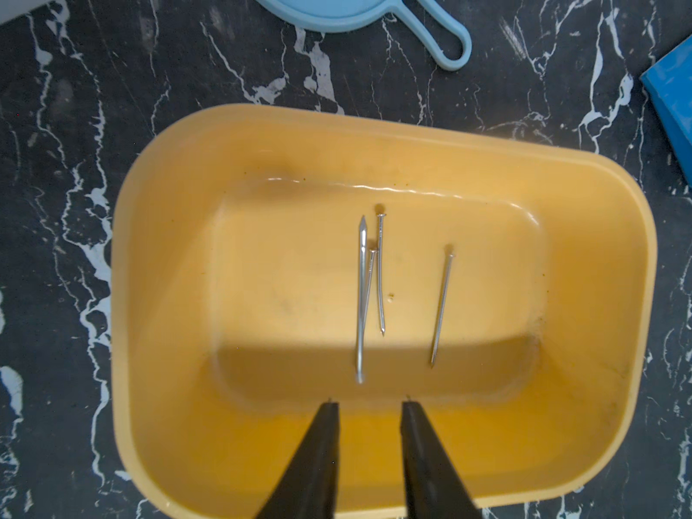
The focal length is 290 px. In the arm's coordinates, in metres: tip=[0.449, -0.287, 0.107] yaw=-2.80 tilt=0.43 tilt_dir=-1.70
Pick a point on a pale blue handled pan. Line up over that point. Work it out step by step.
Pale blue handled pan: pixel (317, 18)
Spot straight below the gripper: (344, 327)
Error right in the image ≈ -0.012 m
Error up in the image ≈ 0.169 m
Image right, in the arm's axes = (cos(yaw), sin(yaw)) = (cos(-2.80), sin(-2.80)) = (-0.942, -0.335)
Image up, in the arm's axes = (-sin(yaw), cos(yaw)) = (0.335, -0.942)
Move = error right × image right + error up × image up = -0.012 × (-0.942, -0.335) + 0.169 × (0.335, -0.942) = (0.068, -0.155) m
New position = tip + move = (0.449, -0.287) + (0.068, -0.155) = (0.517, -0.442) m
Length of the move = √(0.068² + (-0.155)²) = 0.169 m
Lined up to begin with (within 0.02 m)? 0.169 ≥ 0.02, so no
